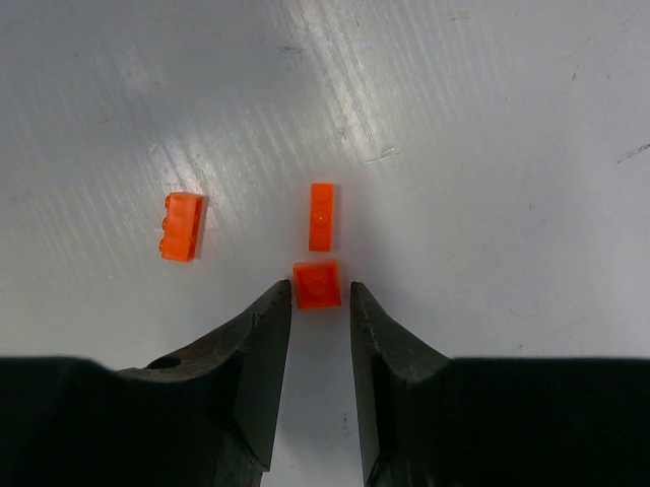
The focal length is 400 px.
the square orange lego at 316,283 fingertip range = 0.4 centimeters
